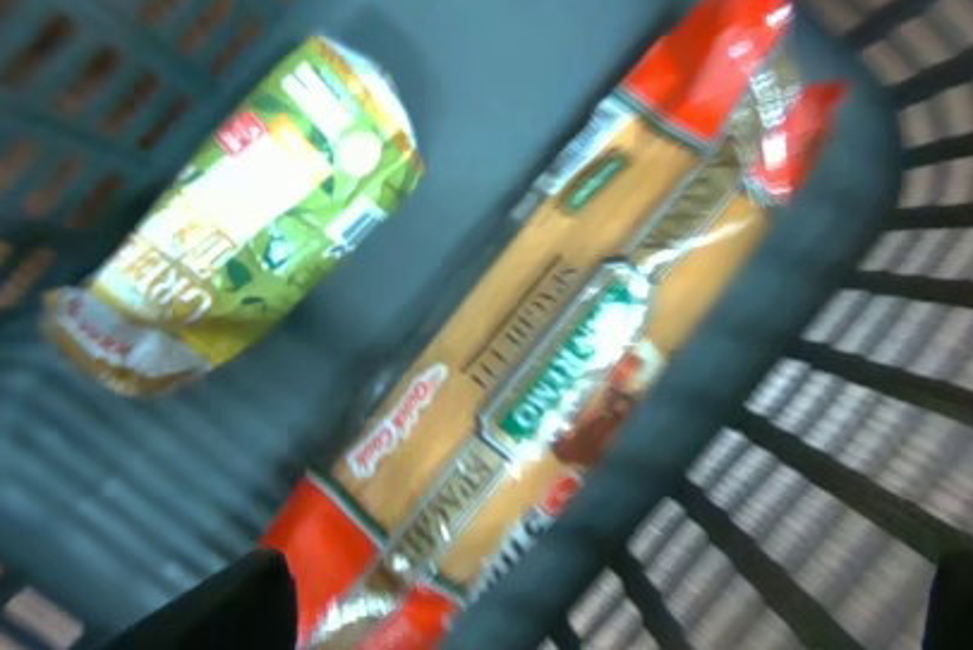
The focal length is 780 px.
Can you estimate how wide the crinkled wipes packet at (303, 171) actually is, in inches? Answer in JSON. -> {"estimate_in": 2.2}
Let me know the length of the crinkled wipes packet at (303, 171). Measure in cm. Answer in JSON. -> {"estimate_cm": 13.8}
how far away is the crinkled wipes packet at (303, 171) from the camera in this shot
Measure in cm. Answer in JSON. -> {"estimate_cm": 26.0}
